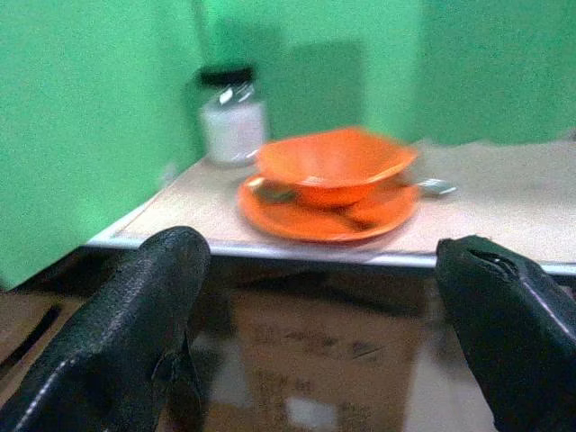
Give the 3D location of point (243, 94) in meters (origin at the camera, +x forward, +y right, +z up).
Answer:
(0.568, -0.073, 0.188)

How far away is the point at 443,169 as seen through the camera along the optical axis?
1.683ft

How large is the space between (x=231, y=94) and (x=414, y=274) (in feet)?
1.258

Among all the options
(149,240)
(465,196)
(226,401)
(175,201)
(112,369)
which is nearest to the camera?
(112,369)

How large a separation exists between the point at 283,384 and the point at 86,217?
0.484 meters

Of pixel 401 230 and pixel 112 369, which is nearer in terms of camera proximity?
pixel 112 369

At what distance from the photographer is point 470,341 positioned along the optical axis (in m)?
0.081

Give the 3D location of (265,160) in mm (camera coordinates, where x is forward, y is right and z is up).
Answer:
(473, -32, 71)

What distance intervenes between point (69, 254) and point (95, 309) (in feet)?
1.464

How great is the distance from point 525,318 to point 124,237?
45.5 centimetres

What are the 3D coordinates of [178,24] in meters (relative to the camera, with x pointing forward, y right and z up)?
(0.565, -0.173, 0.296)

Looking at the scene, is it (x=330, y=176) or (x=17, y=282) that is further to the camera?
(x=330, y=176)

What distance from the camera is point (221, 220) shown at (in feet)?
1.483

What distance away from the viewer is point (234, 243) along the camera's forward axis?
40.4 cm

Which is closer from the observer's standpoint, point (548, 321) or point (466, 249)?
point (548, 321)

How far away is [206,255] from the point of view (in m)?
0.104

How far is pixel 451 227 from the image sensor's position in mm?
391

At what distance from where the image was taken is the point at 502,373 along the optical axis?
2.78 inches

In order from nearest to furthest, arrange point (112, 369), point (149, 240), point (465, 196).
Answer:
point (112, 369)
point (149, 240)
point (465, 196)

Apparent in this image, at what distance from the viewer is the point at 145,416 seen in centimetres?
6.7

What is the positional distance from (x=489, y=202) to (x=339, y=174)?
189 millimetres

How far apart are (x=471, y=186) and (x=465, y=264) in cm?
42.6

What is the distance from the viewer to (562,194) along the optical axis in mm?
425
